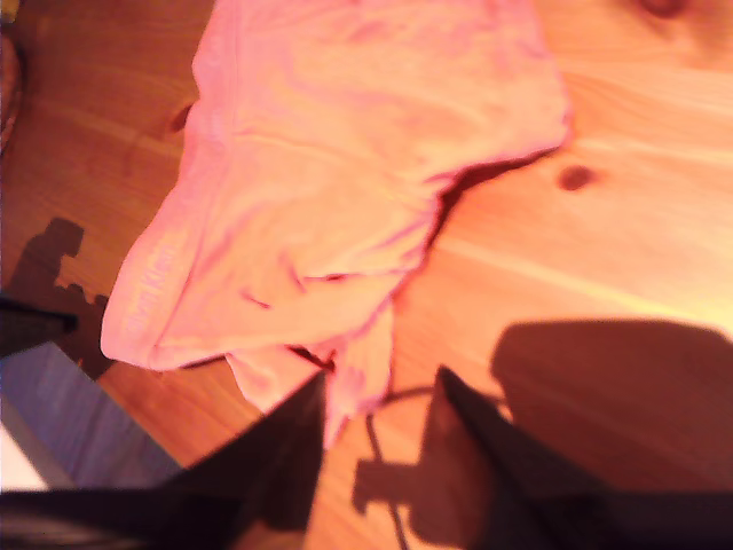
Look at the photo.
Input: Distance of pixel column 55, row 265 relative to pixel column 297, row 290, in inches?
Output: around 11.5 in
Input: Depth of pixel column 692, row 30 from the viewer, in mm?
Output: around 214 mm
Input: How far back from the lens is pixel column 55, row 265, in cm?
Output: around 45.3 cm
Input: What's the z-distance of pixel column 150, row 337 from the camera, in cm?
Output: around 32.0 cm
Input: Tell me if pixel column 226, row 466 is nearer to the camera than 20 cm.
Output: yes
